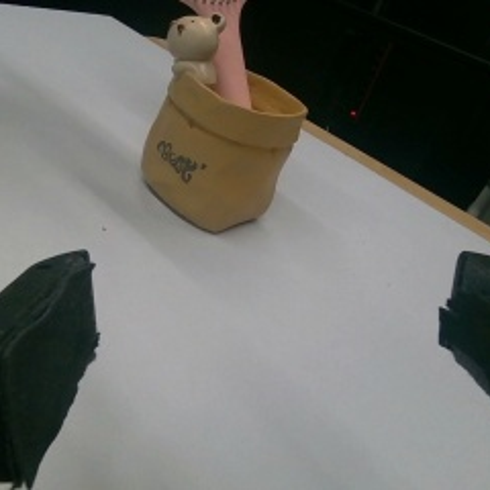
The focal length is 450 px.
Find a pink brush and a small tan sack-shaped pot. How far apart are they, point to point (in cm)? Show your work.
Pink brush: pixel (231, 86), depth ≈ 25.0 cm
Small tan sack-shaped pot: pixel (219, 145), depth ≈ 23.1 cm
Offset in the image plane ≈ 3.8 cm
Depth offset = 25.0 − 23.1 = 1.9 cm
Total distance = √(offset in the image plane² + depth offset²) = √(3.8² + 1.9²) = 4.2 cm
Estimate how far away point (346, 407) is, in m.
0.19
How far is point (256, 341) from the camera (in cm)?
20.1
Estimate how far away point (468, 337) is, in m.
0.09
